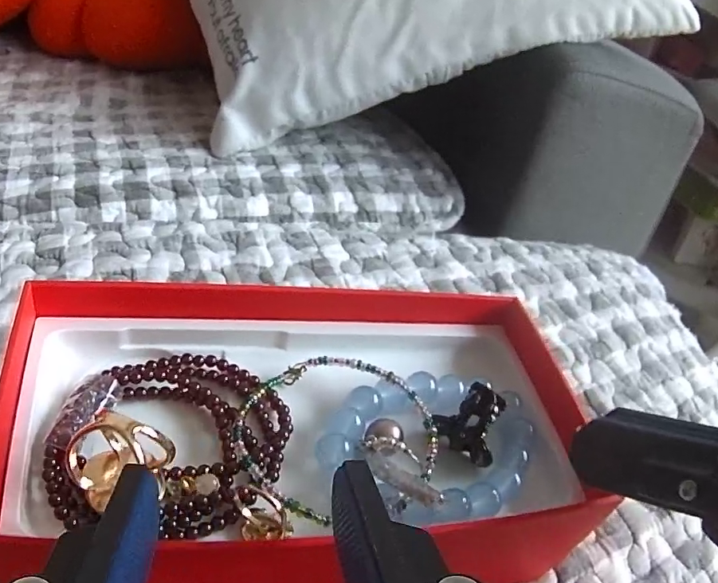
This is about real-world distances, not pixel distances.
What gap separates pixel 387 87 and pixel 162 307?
284mm

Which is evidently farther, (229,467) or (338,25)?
(338,25)

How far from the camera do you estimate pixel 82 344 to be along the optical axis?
0.575ft

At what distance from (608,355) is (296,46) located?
0.917 feet

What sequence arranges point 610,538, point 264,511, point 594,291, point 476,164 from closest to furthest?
point 264,511
point 610,538
point 594,291
point 476,164

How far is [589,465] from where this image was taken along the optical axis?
0.489ft

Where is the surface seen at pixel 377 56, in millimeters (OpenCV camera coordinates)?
(17, -162, 389)

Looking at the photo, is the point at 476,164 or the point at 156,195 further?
the point at 476,164

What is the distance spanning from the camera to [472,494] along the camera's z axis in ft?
0.551

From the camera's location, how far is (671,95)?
412mm

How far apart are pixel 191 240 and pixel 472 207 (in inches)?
9.56

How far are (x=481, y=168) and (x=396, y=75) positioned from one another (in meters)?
0.103

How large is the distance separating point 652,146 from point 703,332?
762mm

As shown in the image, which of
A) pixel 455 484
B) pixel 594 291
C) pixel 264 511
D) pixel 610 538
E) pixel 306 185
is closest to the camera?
pixel 264 511

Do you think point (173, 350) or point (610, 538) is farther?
point (610, 538)

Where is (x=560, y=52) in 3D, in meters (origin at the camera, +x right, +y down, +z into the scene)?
(0.150, -0.170, 0.384)

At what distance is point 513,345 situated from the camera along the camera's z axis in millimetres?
223

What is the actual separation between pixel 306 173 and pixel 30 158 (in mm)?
198

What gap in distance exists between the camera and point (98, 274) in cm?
26.2

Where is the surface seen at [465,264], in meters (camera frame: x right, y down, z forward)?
(0.064, -0.017, 0.352)

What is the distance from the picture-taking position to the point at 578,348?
0.313 metres

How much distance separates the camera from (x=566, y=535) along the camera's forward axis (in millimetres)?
167

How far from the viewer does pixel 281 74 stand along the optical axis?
1.273 feet
